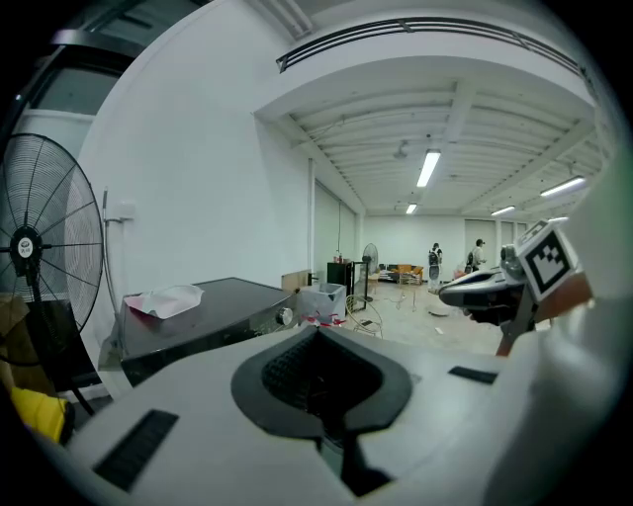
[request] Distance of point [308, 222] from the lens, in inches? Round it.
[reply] 86 in
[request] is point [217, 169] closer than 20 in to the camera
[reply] No
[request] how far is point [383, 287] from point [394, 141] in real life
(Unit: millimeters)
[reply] 4260 mm
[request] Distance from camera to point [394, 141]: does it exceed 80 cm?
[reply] Yes
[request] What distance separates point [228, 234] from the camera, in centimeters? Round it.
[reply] 108 cm
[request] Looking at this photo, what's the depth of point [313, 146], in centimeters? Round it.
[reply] 205 cm
